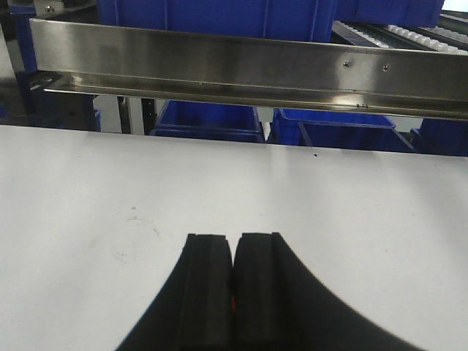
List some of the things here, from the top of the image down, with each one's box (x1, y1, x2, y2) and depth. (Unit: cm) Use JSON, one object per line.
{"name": "blue plastic crate", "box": [97, 0, 337, 42], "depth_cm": 49.6}
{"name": "blue plastic crate", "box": [419, 118, 468, 156], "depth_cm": 105.2}

